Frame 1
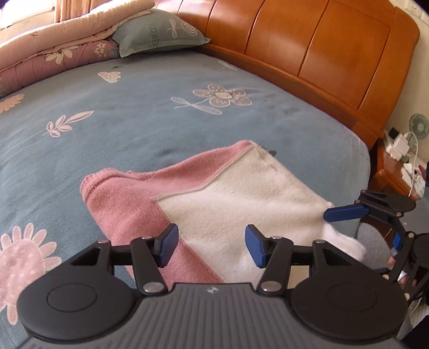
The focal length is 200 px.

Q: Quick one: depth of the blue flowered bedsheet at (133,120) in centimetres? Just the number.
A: 35.7
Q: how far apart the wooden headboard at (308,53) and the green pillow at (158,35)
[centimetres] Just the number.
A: 59.5
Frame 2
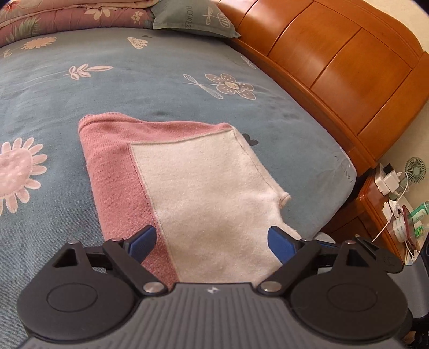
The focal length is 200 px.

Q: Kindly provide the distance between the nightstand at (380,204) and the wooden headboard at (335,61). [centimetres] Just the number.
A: 54.3
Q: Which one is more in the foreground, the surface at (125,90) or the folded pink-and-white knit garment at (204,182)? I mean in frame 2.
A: folded pink-and-white knit garment at (204,182)
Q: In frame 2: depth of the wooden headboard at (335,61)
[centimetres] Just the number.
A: 56.2
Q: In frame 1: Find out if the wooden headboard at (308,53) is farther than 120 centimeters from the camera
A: Nope
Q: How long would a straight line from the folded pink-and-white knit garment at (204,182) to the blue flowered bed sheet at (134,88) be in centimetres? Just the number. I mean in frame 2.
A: 28.2
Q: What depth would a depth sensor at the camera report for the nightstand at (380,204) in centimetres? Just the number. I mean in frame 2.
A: 47.7
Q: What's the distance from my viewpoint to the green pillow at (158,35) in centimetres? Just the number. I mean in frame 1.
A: 64.0
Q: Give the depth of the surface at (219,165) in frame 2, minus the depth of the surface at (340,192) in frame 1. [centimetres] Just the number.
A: -5.3
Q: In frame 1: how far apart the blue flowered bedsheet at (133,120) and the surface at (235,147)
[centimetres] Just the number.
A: 21.1
